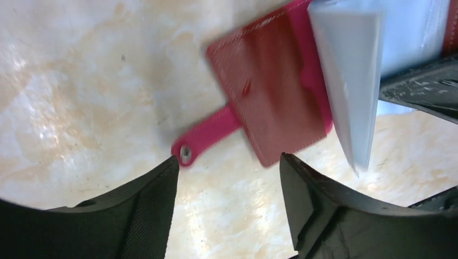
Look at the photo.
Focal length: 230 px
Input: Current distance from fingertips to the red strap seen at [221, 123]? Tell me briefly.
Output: Straight-line range from the fingertips to the red strap seen at [221, 123]: 3.3 cm.
